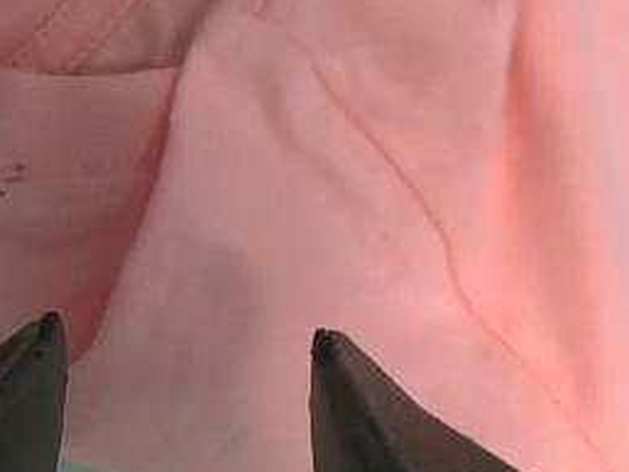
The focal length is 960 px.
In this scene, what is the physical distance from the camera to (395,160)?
0.20 m

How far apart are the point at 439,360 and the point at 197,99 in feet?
0.28

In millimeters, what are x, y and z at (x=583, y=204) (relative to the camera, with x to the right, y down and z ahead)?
(61, -7, 227)

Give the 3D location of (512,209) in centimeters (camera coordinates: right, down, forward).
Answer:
(4.5, -0.6, 22.4)

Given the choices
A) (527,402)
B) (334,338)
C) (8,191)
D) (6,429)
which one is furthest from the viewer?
(527,402)

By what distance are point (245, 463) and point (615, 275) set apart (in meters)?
0.10

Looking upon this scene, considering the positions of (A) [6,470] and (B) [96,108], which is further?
(B) [96,108]

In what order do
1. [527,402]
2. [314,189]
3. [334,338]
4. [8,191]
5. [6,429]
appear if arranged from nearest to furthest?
1. [6,429]
2. [334,338]
3. [8,191]
4. [314,189]
5. [527,402]

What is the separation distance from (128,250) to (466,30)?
82 mm

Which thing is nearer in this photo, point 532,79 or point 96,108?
point 96,108

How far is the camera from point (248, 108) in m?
0.19

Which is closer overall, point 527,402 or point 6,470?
point 6,470

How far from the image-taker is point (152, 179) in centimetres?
18.3

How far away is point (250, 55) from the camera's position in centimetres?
18.5

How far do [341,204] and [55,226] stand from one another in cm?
5.9

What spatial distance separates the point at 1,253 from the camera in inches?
6.94

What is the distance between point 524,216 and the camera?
22.6 centimetres

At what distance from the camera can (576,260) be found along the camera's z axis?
0.23m

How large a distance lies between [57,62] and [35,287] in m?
0.04

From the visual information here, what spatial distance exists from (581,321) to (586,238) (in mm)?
21

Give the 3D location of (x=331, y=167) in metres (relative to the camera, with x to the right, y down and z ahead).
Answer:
(0.003, -0.014, 0.198)

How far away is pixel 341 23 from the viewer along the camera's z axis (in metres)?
0.19

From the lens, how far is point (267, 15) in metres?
0.19
